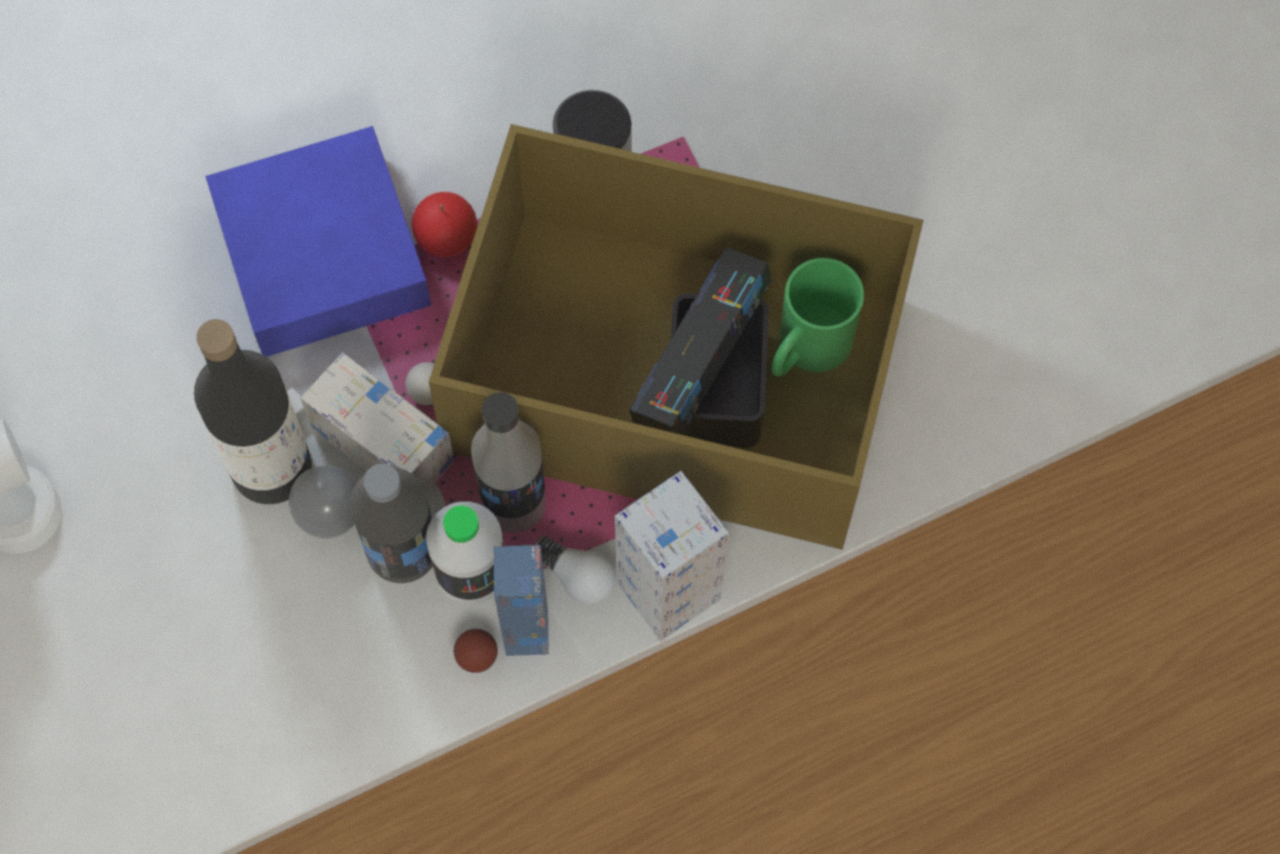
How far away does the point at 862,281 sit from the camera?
83.67 inches

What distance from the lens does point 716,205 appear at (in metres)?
2.06

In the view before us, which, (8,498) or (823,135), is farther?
(823,135)

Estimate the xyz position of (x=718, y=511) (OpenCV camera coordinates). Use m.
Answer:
(0.071, 0.077, 2.054)

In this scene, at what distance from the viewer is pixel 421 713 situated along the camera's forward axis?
2.01 m

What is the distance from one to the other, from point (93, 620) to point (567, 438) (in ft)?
1.53

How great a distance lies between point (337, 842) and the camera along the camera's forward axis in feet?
8.97

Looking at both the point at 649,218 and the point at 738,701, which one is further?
the point at 738,701

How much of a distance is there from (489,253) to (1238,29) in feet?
2.65

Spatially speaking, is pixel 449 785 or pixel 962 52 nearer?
pixel 962 52

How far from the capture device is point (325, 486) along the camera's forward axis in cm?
201.7

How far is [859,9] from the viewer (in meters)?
2.27

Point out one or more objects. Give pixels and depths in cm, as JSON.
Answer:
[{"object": "box", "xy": [701, 343], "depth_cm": 202.2}, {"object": "ball", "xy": [322, 501], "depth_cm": 201.4}]

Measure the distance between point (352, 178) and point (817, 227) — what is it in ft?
1.46

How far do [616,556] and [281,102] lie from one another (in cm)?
60.5

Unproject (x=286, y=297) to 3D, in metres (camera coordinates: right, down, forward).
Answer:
(-0.328, -0.120, 2.091)

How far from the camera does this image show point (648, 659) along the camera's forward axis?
281.8 cm

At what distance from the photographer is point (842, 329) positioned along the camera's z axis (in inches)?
80.39
